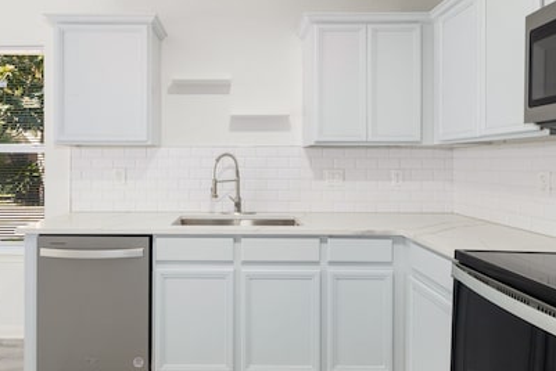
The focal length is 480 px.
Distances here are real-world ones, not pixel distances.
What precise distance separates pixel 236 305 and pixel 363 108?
1.43m

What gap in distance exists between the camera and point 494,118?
7.52 ft

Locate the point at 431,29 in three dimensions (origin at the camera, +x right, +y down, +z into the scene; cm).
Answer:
(95, -98, 301)

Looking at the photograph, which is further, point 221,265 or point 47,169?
point 47,169

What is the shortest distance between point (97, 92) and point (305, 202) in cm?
159

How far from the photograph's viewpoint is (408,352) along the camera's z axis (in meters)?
2.66

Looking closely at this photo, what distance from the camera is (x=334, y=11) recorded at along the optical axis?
3.31 m

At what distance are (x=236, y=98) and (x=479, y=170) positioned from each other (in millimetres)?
1652

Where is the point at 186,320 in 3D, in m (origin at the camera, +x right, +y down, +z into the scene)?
(-0.51, 0.74, 2.62)

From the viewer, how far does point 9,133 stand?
11.1 ft

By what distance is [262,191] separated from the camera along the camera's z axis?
3.36 meters

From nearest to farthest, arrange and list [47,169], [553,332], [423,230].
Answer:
[553,332], [423,230], [47,169]

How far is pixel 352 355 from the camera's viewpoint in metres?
2.69

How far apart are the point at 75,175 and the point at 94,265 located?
3.12ft

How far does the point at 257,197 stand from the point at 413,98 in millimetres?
1218

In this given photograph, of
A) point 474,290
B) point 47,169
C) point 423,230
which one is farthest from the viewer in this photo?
point 47,169

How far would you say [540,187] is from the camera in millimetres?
2502

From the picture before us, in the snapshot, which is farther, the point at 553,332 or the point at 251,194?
the point at 251,194

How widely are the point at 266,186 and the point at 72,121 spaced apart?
53.9 inches

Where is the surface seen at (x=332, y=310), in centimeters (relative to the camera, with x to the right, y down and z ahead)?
(29, 68, 268)

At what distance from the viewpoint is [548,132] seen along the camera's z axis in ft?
6.40

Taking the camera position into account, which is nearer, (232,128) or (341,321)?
(341,321)

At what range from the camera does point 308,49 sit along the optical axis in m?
3.11
